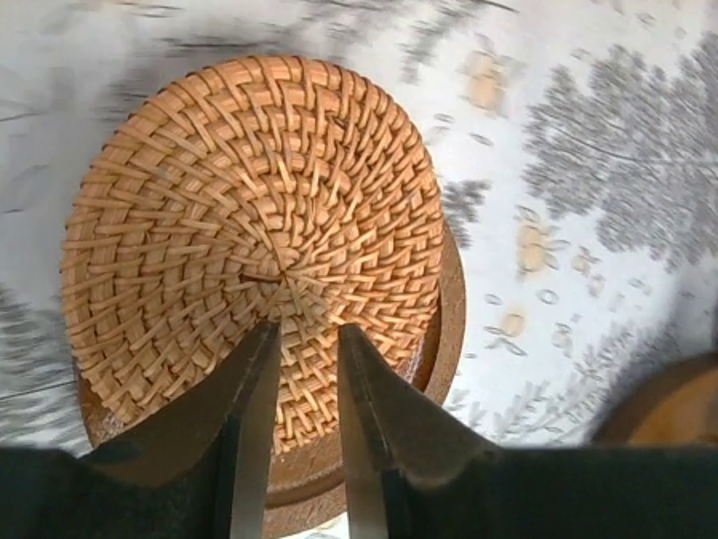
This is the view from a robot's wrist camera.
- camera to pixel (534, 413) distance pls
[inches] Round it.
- It's about 9 in away.
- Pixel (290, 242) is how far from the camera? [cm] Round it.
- Roughly 14 cm.
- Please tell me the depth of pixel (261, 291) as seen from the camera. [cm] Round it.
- 14 cm from the camera.
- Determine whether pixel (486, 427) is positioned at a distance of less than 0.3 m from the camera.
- Yes.
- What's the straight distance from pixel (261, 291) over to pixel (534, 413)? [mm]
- 135 mm or so.
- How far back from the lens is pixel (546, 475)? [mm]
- Looks like 34 mm.
